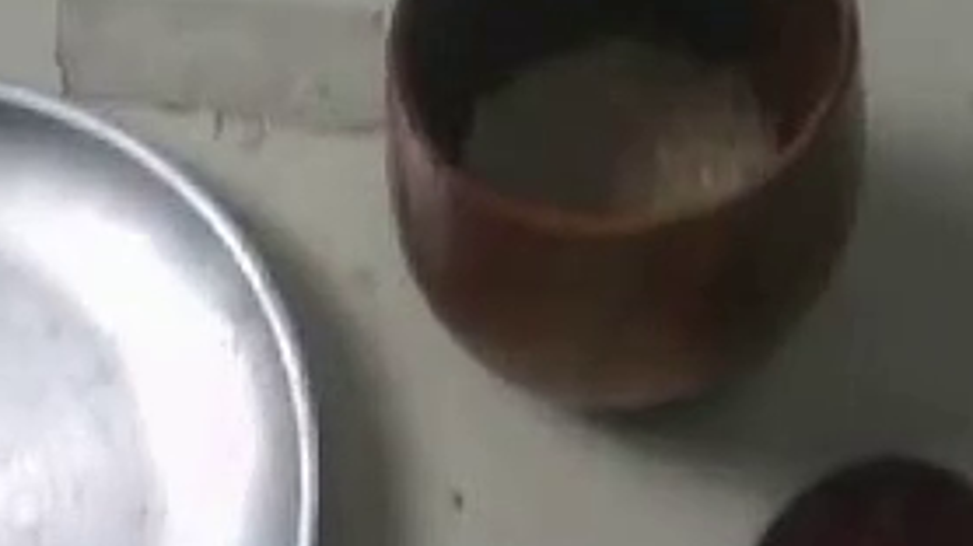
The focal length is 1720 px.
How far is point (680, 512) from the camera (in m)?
0.301
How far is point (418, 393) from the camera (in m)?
0.320
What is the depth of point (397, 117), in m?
0.258
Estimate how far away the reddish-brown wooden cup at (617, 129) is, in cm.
24.8
